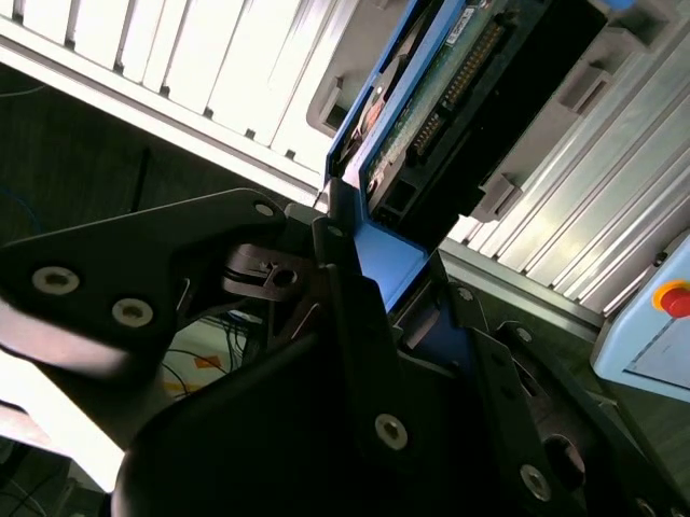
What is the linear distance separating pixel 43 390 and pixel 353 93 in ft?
1.110

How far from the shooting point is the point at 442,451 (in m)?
0.075

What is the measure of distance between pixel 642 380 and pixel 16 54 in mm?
705

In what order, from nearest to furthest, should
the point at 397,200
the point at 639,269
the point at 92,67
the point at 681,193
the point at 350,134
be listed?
the point at 397,200
the point at 350,134
the point at 92,67
the point at 681,193
the point at 639,269

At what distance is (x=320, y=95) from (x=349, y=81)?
0.027 m

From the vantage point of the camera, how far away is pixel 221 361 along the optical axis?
57.19 inches

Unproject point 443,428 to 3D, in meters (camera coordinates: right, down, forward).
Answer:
(0.019, 0.032, 0.080)

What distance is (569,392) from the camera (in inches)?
4.04

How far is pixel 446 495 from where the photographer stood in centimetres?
6.7

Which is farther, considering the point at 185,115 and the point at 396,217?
the point at 185,115

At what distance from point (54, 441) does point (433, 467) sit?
2.51 inches

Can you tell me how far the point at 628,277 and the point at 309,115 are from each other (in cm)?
38.1

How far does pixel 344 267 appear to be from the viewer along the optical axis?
0.337ft

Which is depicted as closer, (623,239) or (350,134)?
(350,134)

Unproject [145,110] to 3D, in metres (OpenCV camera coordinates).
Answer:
(-0.177, -0.130, 0.377)

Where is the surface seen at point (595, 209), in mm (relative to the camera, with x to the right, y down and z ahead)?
(250, -46, 420)

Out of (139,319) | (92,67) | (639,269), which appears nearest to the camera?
(139,319)

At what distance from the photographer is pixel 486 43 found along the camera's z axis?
0.347 ft

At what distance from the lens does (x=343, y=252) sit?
0.108 m

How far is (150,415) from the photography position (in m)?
0.067

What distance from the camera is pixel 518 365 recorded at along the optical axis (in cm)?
11.3

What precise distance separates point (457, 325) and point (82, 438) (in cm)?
8.2

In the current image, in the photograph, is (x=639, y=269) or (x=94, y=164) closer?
(x=639, y=269)
